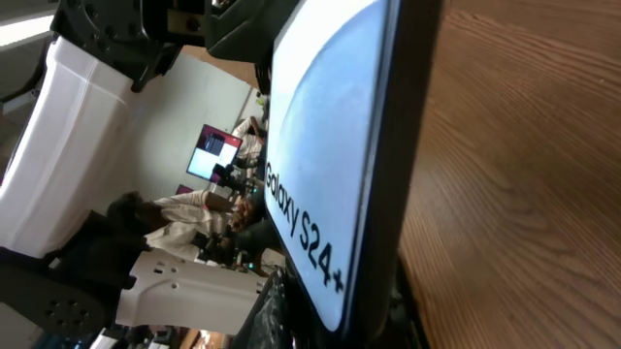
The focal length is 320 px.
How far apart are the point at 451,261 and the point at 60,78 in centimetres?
45.2

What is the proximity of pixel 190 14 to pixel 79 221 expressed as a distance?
23.1 cm

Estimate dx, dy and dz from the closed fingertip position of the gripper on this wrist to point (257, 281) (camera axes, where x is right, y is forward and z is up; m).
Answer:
(-0.057, 0.266, -0.090)

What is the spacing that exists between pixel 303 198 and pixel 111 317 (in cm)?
30.1

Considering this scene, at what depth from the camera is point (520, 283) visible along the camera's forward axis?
32.7cm

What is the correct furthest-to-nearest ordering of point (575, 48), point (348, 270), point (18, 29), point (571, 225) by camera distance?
point (18, 29) → point (575, 48) → point (571, 225) → point (348, 270)

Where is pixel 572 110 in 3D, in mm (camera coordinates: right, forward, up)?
(300, 352, 71)

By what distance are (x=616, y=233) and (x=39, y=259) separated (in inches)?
19.47

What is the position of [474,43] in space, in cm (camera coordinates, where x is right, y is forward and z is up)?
(30.4, 56.8, 23.7)

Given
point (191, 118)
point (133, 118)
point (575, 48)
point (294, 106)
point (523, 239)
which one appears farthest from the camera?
point (191, 118)

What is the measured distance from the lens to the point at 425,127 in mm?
603

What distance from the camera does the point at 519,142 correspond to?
1.306 feet

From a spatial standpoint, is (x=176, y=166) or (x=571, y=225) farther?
(x=176, y=166)

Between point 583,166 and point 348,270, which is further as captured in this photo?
point 583,166

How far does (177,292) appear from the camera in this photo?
305mm

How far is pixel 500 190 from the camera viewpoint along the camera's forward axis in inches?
15.54

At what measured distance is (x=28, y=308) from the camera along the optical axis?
0.26 metres

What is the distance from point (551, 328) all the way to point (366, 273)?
345mm

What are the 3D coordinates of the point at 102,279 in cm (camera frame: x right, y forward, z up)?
(-18.7, 28.3, -9.7)

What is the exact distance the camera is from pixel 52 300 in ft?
0.87

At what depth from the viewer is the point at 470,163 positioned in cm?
46.1

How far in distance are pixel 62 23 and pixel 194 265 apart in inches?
9.72

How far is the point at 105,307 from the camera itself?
275mm

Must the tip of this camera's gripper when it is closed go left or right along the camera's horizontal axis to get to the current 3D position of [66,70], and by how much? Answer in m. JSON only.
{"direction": "left", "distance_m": 0.154}

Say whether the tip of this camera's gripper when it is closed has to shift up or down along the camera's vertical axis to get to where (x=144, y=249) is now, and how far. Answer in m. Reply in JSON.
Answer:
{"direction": "down", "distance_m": 0.046}

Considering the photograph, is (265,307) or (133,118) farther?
(133,118)

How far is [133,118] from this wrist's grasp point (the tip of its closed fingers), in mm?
200
